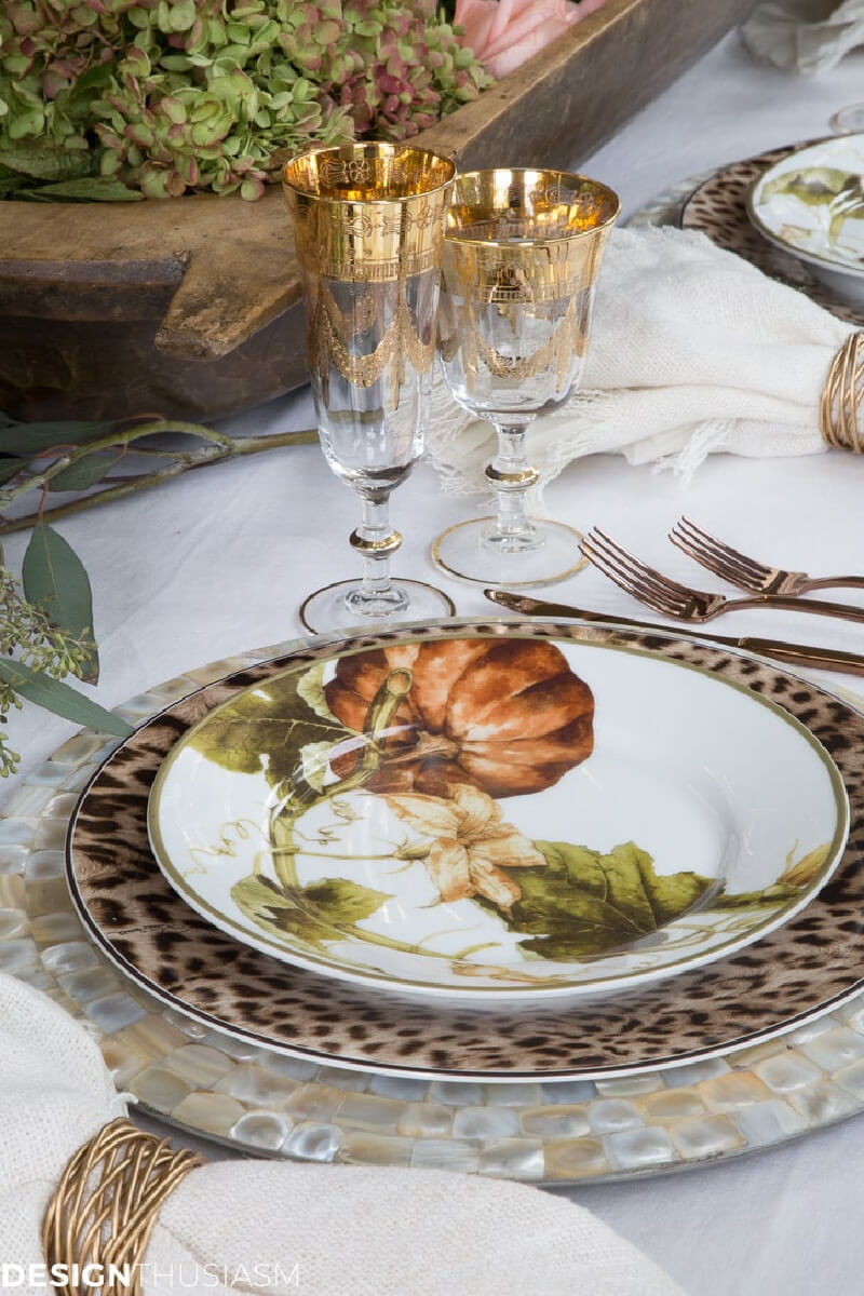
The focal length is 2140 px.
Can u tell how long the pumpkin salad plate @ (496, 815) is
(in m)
Best guess, 0.217 meters.
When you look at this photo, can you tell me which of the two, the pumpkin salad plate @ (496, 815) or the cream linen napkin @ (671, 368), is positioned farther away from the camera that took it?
The cream linen napkin, by depth.
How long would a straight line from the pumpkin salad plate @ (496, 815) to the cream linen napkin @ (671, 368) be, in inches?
The distance is about 11.6 inches.
